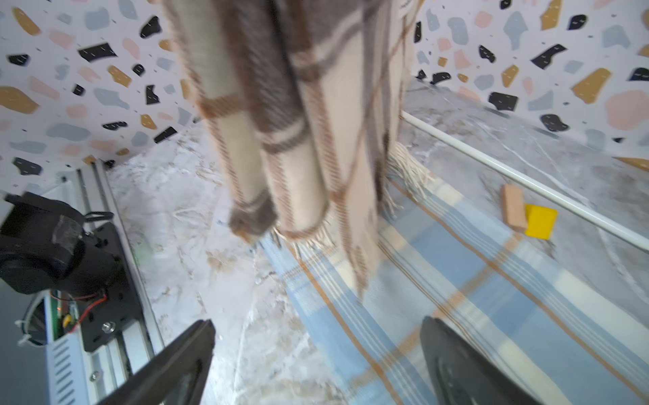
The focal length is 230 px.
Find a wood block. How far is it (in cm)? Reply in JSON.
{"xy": [514, 220], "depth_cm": 33.3}
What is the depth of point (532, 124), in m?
0.458
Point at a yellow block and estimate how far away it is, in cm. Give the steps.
Pixel: (542, 215)
Endpoints: (536, 237), (542, 207)
Apparent size = √((542 - 536)² + (237 - 207)²) = 31 px
Actual size ≈ 4.2 cm
Distance from the camera = focal length · actual size / apparent size = 230 · 4.2 / 31 = 31.2 cm
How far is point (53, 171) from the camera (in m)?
0.492
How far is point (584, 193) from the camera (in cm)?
36.2
